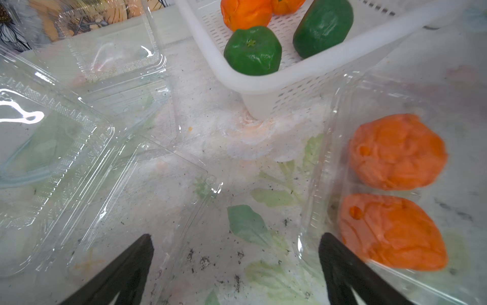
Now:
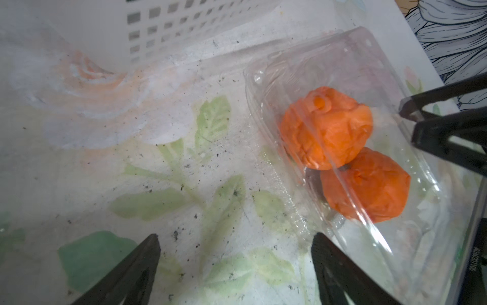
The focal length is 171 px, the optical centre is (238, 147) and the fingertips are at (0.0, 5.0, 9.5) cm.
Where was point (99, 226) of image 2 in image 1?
[245, 202]
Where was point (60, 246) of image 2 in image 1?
[228, 206]
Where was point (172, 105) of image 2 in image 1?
[289, 138]
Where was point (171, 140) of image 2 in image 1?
[286, 160]
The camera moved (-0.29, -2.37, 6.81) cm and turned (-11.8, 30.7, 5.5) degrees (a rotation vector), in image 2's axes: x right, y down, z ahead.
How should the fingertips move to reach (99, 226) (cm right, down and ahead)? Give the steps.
Same point in image 1: (245, 202)
Lens distortion: small
Without the rotation = (245, 202) rotated by (11.8, -30.7, -5.5) degrees = (152, 172)
Parallax in y = 172 - 226 = -54 px
Pixels from centre = 172 - 147 = 25 px
Depth = (focal length × move down - pixels from centre × move ahead) / parallax = (171 × (-2.37) - 25 × 6.81) / (-54) = (-405.27 - 170.25) / (-54) = -575.52 / (-54) = 10.7 cm
Right of the camera ≈ -8.7 cm
Down from the camera ≈ 4.6 cm
From the fingertips = (right, down, depth) - fingertips = (-8.7, 4.6, 10.7) - (0.0, 5.0, 9.5) = (-8.7, -0.4, 1.2) cm
Between the fingers? no
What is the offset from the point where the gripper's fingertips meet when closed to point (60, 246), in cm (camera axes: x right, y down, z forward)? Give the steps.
Same point in image 1: (228, 206)
Lens distortion: small
Without the rotation = (228, 206) rotated by (11.8, -30.7, -5.5) degrees = (131, 181)
Parallax in x = 131 - 60 = 71 px
Pixels from centre = 131 - 238 = -107 px
Depth = (focal length × move right - pixels from centre × move ahead) / parallax = (171 × (-0.29) - (-107) × 6.81) / 71 = (-49.59 - (-728.67)) / 71 = 679.08 / 71 = 9.6 cm
Right of the camera ≈ -10.0 cm
Down from the camera ≈ 5.2 cm
From the fingertips = (right, down, depth) - fingertips = (-10.0, 5.2, 9.6) - (0.0, 5.0, 9.5) = (-10.0, 0.2, 0.1) cm
Between the fingers? no
